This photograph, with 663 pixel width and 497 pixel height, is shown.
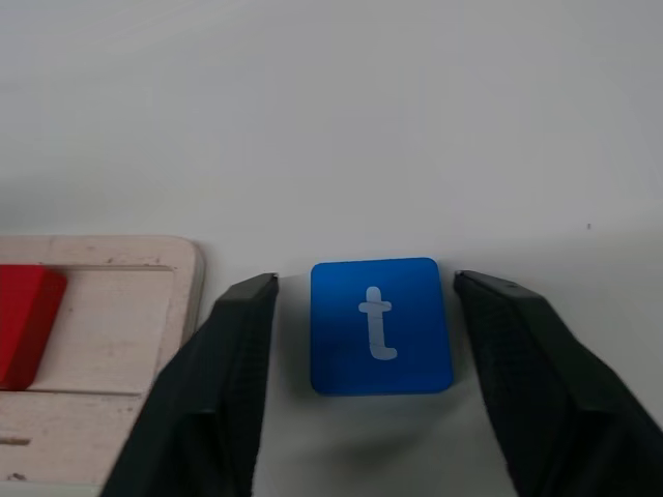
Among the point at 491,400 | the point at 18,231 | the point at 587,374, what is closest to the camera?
the point at 587,374

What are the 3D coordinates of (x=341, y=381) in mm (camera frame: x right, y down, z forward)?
(3, 29, 88)

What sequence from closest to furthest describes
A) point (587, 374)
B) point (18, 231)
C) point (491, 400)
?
point (587, 374)
point (491, 400)
point (18, 231)

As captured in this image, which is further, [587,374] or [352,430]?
[352,430]

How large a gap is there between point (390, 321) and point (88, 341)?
75 mm

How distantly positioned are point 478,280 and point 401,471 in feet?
0.149

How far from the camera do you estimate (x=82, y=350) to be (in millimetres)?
101

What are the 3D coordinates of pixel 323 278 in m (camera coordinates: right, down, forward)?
(0.000, 0.007, 0.099)

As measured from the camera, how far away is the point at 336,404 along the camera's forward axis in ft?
0.311

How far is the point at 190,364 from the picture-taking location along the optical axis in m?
0.066

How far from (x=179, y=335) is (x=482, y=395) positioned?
0.231ft

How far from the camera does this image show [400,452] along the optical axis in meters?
0.088

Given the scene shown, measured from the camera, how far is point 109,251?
0.354 feet

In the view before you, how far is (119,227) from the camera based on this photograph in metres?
0.118

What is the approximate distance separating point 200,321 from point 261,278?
0.020 m

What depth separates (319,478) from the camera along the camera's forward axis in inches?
3.39

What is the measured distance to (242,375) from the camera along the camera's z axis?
0.235ft

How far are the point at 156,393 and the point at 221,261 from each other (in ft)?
0.168

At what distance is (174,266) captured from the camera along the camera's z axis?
104 mm

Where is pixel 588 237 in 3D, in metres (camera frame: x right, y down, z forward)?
(0.070, -0.003, 0.107)

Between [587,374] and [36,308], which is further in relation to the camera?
[36,308]

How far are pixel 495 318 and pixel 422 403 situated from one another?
1.01 inches

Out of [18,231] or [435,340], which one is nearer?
[435,340]
